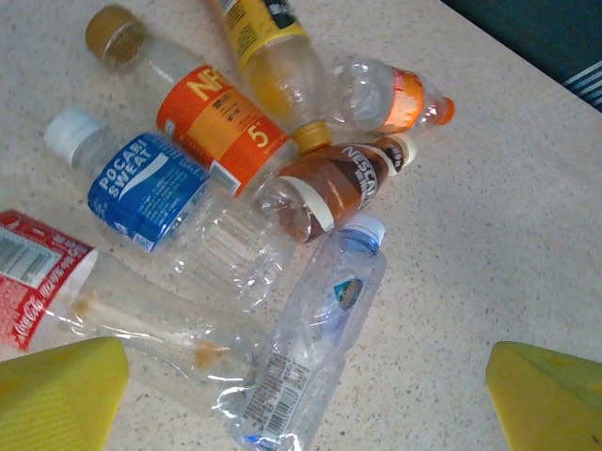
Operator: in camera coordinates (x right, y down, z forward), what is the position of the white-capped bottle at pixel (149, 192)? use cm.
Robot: (-8.4, -1.8, 20.1)
